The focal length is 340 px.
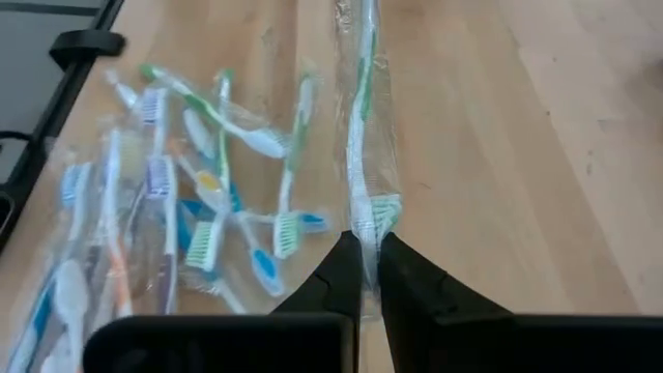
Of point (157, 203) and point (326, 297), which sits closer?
point (326, 297)

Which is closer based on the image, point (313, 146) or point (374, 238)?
point (374, 238)

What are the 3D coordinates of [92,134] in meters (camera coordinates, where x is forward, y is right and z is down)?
(0.263, -0.190, -0.042)

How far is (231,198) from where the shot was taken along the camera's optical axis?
9.16 inches

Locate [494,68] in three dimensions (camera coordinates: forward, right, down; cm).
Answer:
(33.7, 16.4, -12.0)

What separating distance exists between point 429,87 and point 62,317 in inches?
12.50

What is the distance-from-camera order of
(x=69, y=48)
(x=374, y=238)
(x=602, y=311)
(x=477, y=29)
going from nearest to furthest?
1. (x=374, y=238)
2. (x=602, y=311)
3. (x=69, y=48)
4. (x=477, y=29)

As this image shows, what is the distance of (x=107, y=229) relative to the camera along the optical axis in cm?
19.6

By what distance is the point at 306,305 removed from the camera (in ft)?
0.199

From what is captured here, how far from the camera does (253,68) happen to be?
12.29 inches

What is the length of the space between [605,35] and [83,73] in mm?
545

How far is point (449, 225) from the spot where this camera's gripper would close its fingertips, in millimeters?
154

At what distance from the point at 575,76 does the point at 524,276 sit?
0.238m

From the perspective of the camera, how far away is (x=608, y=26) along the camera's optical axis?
38.8 cm

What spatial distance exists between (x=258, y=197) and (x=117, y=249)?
0.092 meters

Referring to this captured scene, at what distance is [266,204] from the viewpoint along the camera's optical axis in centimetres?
24.2

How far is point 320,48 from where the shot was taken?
1.097 ft

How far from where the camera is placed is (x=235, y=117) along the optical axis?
0.279 meters

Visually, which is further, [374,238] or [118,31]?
[118,31]

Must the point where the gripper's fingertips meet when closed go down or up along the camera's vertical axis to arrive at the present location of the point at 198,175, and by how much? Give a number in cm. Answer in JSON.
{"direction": "up", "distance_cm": 2.7}

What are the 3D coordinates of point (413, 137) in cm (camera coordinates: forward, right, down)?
(28.4, 6.9, -4.3)

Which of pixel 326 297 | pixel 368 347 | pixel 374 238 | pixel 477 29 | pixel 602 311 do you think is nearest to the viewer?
pixel 326 297

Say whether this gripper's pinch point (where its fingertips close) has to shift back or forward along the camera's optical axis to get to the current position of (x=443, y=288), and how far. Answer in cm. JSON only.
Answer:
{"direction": "back", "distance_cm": 4.2}

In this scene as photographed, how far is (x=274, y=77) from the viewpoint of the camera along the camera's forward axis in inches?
12.15

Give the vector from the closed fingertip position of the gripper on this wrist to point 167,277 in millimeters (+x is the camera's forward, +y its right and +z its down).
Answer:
(87, -108, 34)

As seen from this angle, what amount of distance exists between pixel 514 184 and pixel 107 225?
28.8 cm

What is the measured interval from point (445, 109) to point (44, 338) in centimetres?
32.2
